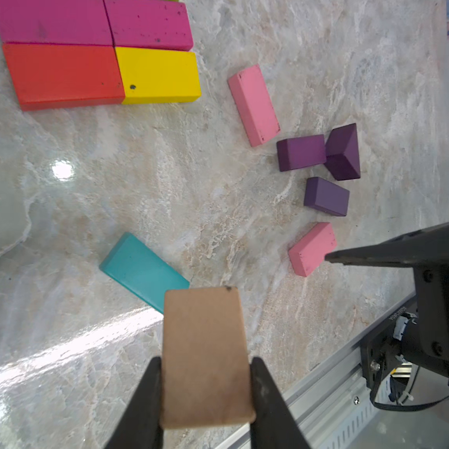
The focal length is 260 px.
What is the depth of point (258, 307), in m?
0.259
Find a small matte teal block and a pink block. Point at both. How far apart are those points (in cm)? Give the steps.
Small matte teal block: pixel (131, 263), depth ≈ 17.8 cm
Pink block: pixel (248, 86), depth ≈ 22.5 cm
Gap across the image ≈ 16.1 cm
Depth gap = 22.5 − 17.8 = 4.7 cm
Total distance = √(gap across the image² + depth gap²) = √(16.1² + 4.7²) = 16.8 cm
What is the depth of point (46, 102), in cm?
15.1
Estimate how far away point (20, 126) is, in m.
0.156
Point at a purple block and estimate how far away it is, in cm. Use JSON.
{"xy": [300, 151], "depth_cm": 26.3}
